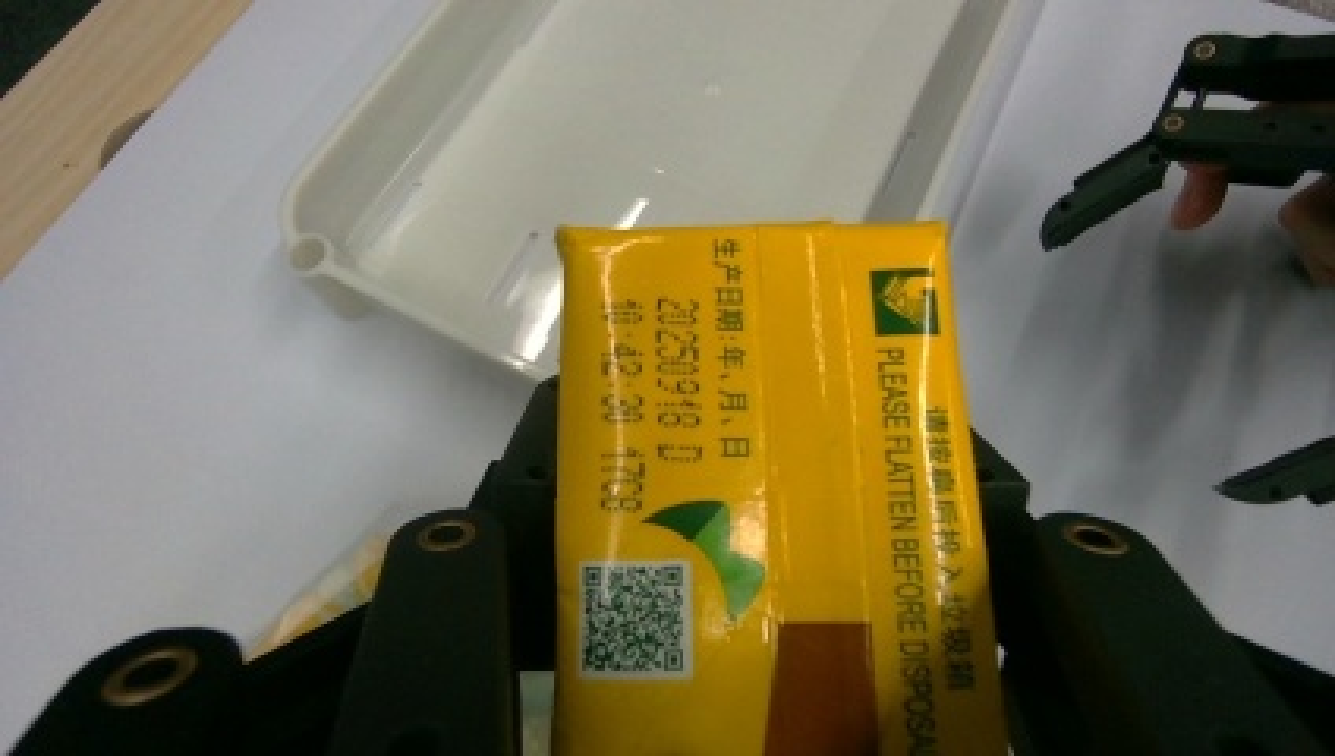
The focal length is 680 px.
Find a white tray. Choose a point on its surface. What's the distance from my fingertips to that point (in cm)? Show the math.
Where the fingertips would meet: at (729, 417), depth ≈ 11.2 cm
White tray: at (558, 111), depth ≈ 30.5 cm
Ahead = object depth − fingertip depth = 30.5 − 11.2 = 19.3 cm
Right of the fingertips ≈ -5.8 cm
Down from the fingertips ≈ -12.5 cm
Total distance = √(ahead² + right² + down²) = √(19.3² + (-5.8)² + (-12.5)²) = 23.7 cm
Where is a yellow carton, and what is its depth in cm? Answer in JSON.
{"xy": [706, 480], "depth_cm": 6.5}
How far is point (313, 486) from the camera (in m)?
0.239
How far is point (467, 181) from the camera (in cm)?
29.1
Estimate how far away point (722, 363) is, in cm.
6.8
